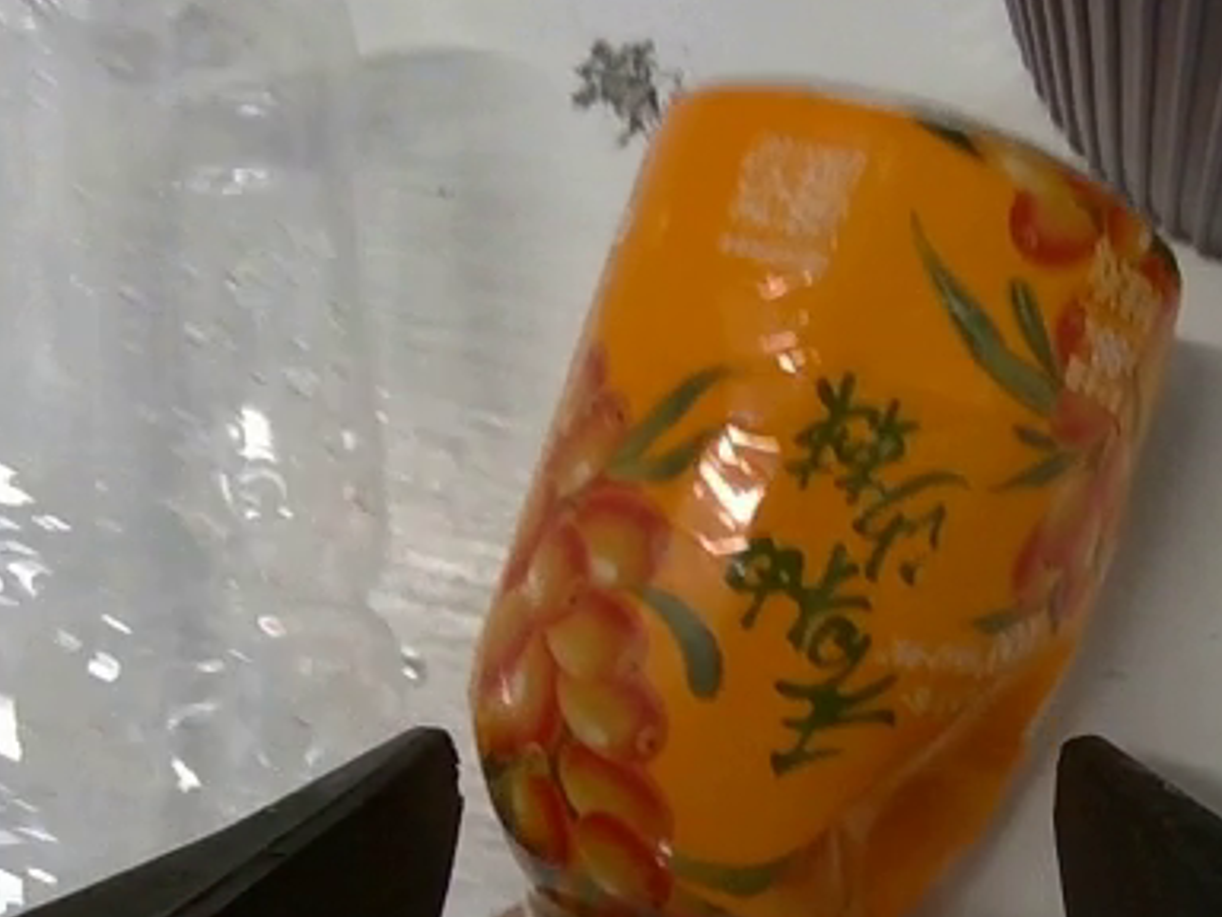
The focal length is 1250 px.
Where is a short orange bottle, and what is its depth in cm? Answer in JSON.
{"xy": [822, 517], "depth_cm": 11.6}
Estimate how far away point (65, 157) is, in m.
0.21
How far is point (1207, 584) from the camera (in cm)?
16.5
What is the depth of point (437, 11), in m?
0.20
